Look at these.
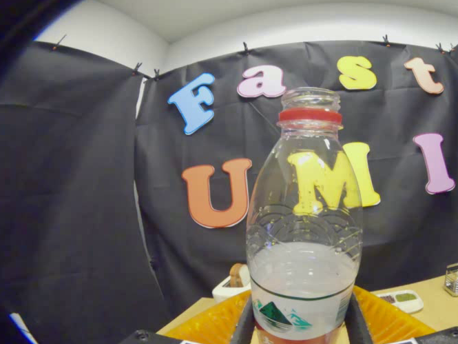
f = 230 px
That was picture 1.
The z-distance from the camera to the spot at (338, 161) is 3.6 inches.
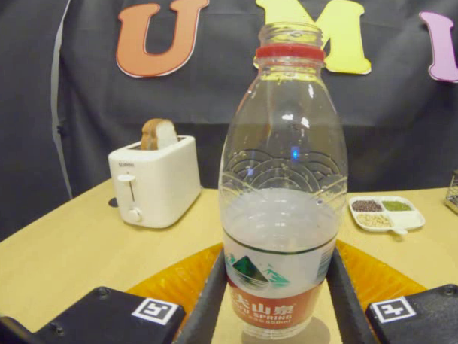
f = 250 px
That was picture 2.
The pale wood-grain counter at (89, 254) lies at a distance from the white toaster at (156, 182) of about 8.1 inches.
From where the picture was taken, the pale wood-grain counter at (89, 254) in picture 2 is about 14.4 inches away.
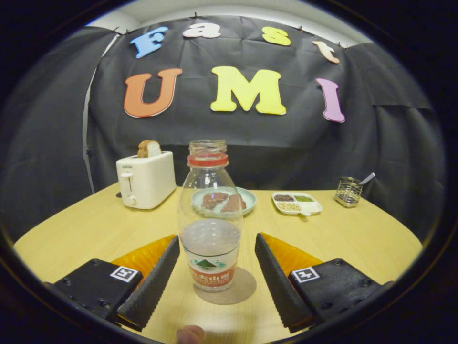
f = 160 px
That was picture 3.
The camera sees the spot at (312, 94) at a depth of 24.7 inches.
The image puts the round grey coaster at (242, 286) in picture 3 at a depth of 7.0 inches.
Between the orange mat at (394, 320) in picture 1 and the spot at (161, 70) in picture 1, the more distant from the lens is the spot at (161, 70) in picture 1.
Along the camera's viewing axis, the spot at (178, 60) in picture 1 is 64.3 inches out.
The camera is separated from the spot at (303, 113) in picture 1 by 3.8 inches.
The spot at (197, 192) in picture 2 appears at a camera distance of 23.4 inches.
